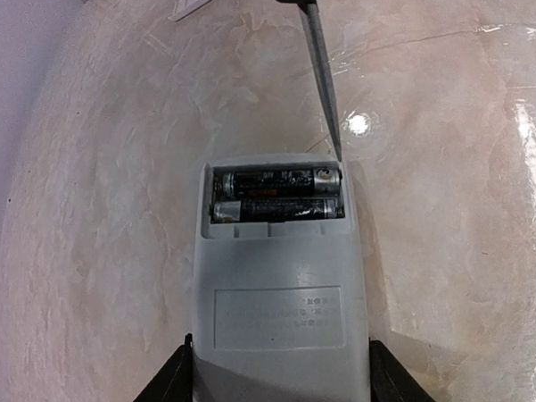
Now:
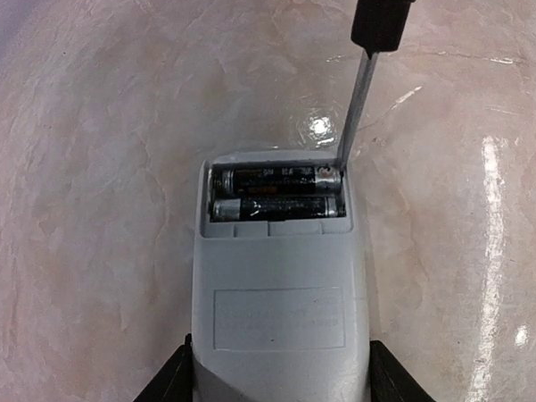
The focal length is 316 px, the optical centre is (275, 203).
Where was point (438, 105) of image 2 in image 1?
[390, 102]
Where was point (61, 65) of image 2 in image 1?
[77, 125]
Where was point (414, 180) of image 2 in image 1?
[369, 185]
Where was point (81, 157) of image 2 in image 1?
[101, 207]
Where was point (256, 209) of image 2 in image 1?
moved
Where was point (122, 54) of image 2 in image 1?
[122, 108]
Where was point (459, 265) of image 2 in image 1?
[423, 266]
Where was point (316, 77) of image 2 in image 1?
[274, 101]
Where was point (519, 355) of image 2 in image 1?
[503, 356]
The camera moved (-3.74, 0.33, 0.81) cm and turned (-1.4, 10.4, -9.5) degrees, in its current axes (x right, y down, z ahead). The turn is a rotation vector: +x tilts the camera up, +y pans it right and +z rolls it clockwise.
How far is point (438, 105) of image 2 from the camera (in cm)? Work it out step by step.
Same point in image 1: (390, 102)
Lens distortion: too large to triangulate
Depth by eye ≈ 11.6 cm
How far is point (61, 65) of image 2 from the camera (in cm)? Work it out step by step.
Same point in image 1: (77, 125)
Lens distortion: too large to triangulate
Depth by eye ≈ 22.5 cm
